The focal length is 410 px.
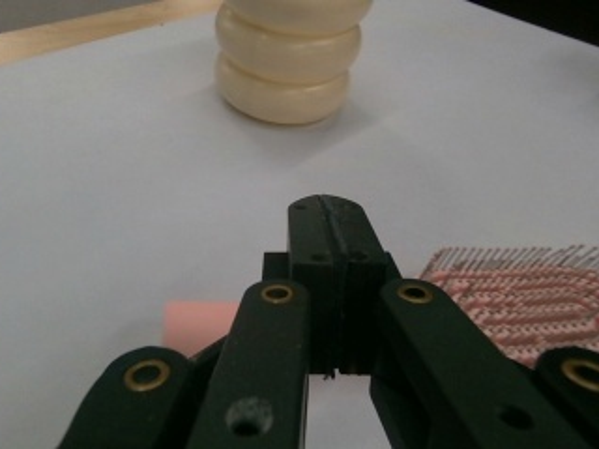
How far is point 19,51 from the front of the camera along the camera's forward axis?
1.144ft

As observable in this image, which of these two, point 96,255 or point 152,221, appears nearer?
point 96,255

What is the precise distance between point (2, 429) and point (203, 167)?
0.167 metres

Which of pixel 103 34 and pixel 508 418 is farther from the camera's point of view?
pixel 103 34

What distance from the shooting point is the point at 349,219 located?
0.104 meters

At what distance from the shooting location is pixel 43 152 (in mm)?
245

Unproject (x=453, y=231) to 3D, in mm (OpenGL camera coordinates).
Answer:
(94, -4, -253)

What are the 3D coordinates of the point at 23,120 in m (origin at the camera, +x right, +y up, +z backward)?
(-0.185, 0.070, -0.262)

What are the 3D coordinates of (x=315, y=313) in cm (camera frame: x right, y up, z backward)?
(0.3, -1.8, -8.4)

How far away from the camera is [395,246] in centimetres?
23.7

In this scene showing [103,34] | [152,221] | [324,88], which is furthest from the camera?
[103,34]

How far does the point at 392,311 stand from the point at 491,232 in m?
0.212

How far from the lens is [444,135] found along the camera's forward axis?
331 millimetres

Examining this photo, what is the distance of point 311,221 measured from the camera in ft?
0.346

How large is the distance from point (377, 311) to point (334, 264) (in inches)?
0.50

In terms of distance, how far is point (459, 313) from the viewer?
72 mm

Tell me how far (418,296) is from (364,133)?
25.1 cm

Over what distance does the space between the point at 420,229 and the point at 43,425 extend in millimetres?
211

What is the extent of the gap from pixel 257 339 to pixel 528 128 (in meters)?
0.371

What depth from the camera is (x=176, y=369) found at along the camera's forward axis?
6.0 cm

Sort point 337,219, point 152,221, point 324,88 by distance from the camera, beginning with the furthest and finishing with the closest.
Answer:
point 324,88 → point 152,221 → point 337,219

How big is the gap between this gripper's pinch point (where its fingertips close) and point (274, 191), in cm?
14.4

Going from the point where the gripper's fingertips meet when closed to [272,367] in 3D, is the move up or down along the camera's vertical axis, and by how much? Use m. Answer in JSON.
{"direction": "down", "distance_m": 0.018}

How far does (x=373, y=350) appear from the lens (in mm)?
86

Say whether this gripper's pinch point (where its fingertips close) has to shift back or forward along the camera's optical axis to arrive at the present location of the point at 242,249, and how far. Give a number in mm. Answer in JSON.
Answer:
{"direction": "forward", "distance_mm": 105}

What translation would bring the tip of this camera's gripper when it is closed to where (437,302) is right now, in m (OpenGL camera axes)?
(0.021, -0.012, 0.037)

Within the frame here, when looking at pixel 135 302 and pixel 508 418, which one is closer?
pixel 508 418
